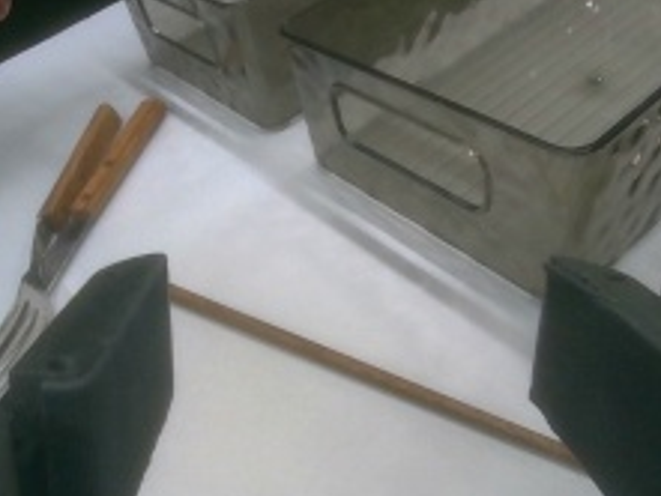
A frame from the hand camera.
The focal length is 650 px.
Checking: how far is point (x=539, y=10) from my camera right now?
Point (x=539, y=10) sits about 39.7 centimetres away.
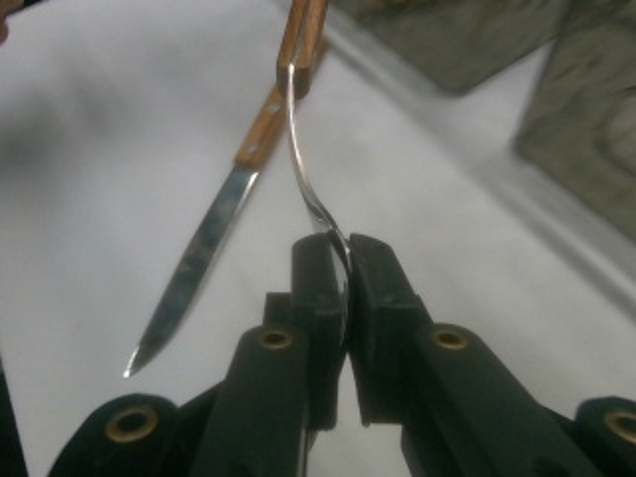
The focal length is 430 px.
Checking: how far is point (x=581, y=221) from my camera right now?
Point (x=581, y=221) sits about 18.6 centimetres away.
